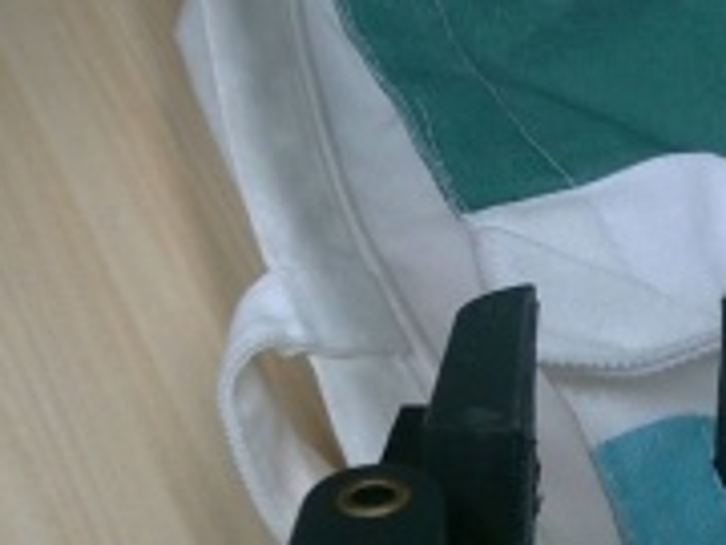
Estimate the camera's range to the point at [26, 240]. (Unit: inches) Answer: 10
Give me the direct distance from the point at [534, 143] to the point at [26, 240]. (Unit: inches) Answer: 5
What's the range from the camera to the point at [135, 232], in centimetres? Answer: 25
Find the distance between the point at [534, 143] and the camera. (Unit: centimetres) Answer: 23
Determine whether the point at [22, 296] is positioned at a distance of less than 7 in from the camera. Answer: nope
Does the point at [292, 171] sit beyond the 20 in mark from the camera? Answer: nope
